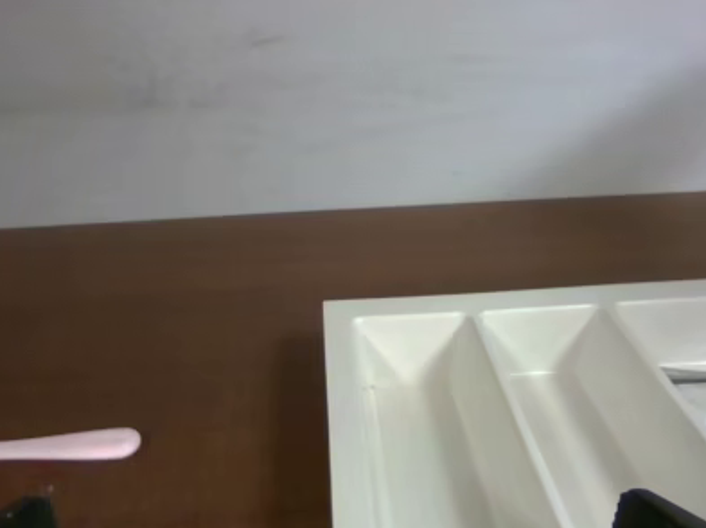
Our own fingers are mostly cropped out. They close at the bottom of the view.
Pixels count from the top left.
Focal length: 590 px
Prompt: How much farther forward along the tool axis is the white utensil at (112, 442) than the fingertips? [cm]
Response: 20.3

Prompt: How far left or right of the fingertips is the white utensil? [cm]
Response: 13.4 to the left

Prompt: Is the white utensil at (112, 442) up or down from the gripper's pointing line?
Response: down

